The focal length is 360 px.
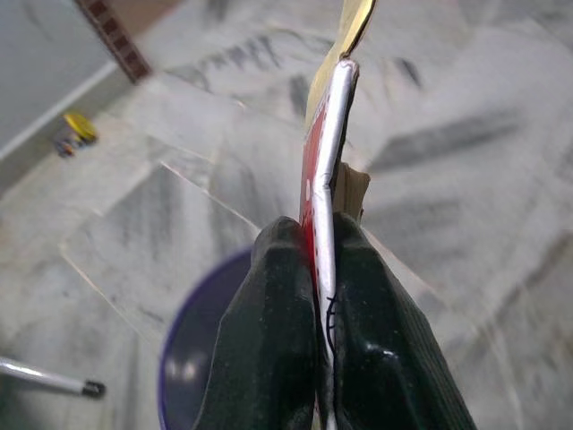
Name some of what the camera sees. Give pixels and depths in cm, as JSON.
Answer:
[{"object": "carton", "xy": [330, 152], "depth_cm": 6.7}]

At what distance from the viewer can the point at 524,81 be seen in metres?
0.840

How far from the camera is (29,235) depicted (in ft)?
2.988

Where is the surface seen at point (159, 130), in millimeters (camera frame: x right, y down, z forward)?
(-342, -219, 981)

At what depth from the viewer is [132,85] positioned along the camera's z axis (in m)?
1.080

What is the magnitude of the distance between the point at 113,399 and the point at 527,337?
2.533ft

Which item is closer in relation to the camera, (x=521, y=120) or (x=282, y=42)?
(x=521, y=120)

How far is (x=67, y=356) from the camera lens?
2.543ft

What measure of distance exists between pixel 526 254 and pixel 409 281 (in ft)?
0.713

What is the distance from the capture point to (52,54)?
0.905 meters

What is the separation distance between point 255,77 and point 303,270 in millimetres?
1019

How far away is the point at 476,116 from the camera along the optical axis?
82.7 centimetres

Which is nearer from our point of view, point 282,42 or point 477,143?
point 477,143

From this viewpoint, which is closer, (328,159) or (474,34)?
(328,159)

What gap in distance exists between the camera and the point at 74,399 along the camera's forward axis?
73.1cm

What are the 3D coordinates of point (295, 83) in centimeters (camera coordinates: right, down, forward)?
(2.5, -34.1, 96.6)

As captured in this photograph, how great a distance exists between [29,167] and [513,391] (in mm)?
1222

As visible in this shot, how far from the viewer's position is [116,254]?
851mm
